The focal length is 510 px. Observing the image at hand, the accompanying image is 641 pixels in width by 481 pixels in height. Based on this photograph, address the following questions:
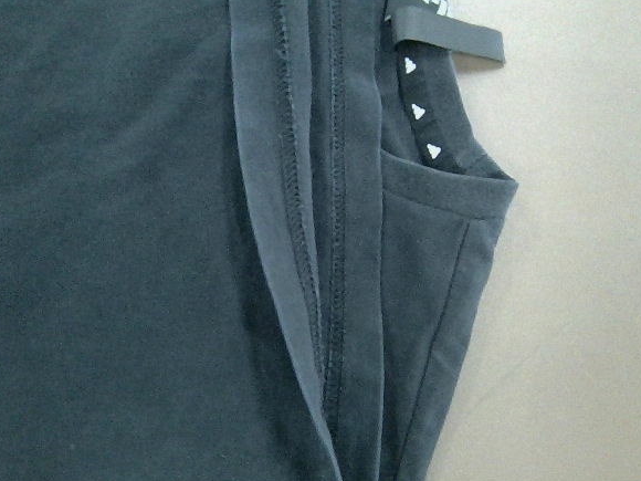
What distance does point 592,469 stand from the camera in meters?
0.207

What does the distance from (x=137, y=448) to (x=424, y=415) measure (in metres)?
0.106

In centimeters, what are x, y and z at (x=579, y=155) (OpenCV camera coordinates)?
(11.6, -3.8, 23.1)

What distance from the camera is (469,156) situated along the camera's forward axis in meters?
0.219

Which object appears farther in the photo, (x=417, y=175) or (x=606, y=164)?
(x=606, y=164)

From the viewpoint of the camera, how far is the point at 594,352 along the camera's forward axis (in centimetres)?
21.6

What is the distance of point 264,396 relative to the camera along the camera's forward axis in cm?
18.8

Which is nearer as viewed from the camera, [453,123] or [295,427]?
[295,427]

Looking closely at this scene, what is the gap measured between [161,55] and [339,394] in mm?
148

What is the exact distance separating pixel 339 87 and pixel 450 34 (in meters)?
0.056

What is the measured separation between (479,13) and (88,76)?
0.173 metres

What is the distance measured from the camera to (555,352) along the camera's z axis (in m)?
0.214

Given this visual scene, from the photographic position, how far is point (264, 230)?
196 mm

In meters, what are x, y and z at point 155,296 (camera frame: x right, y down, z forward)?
(-0.060, 0.021, 0.186)

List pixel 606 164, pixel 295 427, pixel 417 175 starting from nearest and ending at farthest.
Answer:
pixel 295 427 → pixel 417 175 → pixel 606 164

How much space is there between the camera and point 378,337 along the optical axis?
0.200 metres

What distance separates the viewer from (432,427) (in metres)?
0.197

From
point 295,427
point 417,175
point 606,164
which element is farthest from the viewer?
point 606,164

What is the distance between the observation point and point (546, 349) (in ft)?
0.700

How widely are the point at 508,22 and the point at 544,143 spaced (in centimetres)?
5.9

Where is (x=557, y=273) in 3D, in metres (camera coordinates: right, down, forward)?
(0.101, 0.014, 0.220)

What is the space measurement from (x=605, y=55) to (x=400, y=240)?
13.8 centimetres
